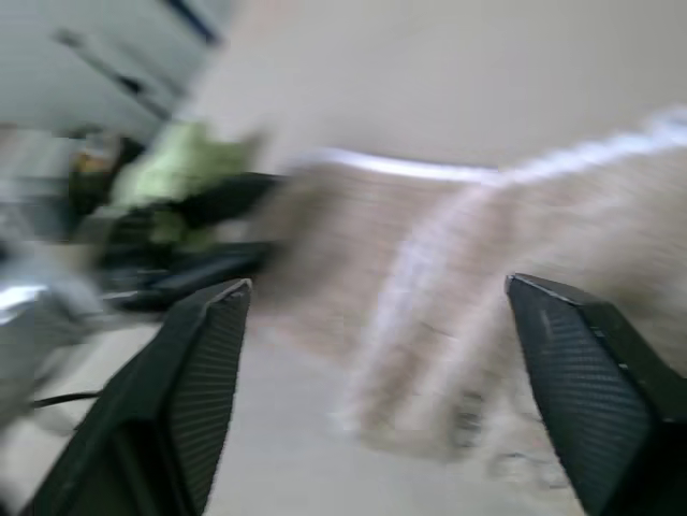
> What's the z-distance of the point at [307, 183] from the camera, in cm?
27.7 cm.
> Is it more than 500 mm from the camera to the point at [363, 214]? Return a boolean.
false
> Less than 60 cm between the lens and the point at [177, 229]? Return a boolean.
true
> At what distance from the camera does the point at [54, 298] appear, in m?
Looks like 0.229 m.
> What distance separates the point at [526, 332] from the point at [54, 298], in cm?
~23.9 cm
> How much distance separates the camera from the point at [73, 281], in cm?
About 21.4 cm from the camera.
